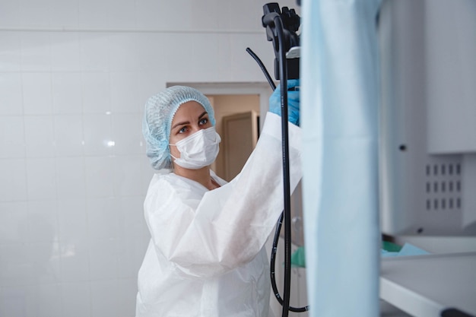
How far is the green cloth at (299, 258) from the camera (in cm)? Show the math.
Edges: (299, 246), (299, 267)
Physical span ≈ 11.3 cm
Span in pixels = 267 - 246 = 21 px
Focal length ≈ 420 px
Distance from the camera = focal length * physical span / span in pixels = 420 * 11.3 / 21 = 226.0 cm
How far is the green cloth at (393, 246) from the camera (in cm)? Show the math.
Edges: (382, 243), (401, 248)
Physical span ≈ 8.7 cm
Span in pixels = sqrt((401 - 382)^2 + (248 - 243)^2) = 20 px
Distance from the camera = focal length * physical span / span in pixels = 420 * 8.7 / 20 = 182.7 cm
